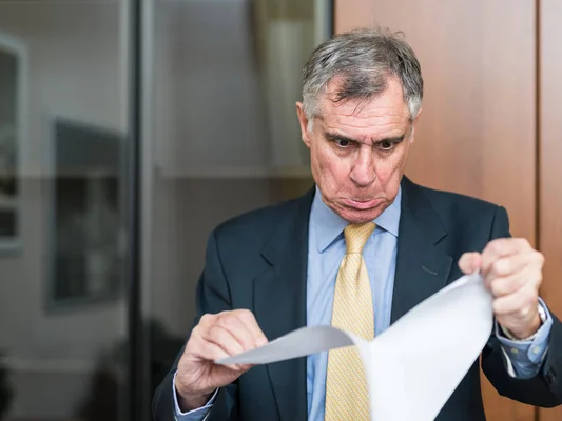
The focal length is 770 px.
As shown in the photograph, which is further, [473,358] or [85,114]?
[85,114]

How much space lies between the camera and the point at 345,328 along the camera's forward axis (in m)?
1.40

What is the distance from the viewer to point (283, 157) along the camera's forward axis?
2.61 m

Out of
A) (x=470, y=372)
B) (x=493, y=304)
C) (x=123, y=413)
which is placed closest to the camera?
(x=493, y=304)

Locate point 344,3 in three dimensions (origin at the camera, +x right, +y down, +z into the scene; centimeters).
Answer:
(16, -51, 191)

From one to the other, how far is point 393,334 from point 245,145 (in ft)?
5.37

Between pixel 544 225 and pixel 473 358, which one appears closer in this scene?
pixel 473 358

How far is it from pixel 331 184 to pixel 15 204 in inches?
71.6

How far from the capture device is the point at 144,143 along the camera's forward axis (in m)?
2.63

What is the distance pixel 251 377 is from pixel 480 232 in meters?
0.52

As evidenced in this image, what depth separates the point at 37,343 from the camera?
112 inches

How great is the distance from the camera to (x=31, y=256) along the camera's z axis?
2877mm

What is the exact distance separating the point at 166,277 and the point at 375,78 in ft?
4.82

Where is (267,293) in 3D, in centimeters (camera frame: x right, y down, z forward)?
(-3, 16, 152)

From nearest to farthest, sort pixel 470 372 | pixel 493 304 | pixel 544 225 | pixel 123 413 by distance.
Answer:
pixel 493 304 < pixel 470 372 < pixel 544 225 < pixel 123 413

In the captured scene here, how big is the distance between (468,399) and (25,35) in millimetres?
2232

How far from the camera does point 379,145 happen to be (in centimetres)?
137

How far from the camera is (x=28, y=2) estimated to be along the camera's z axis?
2.87 metres

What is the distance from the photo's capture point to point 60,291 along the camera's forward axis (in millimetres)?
2844

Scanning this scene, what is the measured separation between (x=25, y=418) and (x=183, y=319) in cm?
72

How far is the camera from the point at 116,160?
2710mm

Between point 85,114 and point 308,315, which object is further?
point 85,114

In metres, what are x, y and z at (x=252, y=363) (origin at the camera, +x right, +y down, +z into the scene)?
(-0.04, 0.22, 1.13)
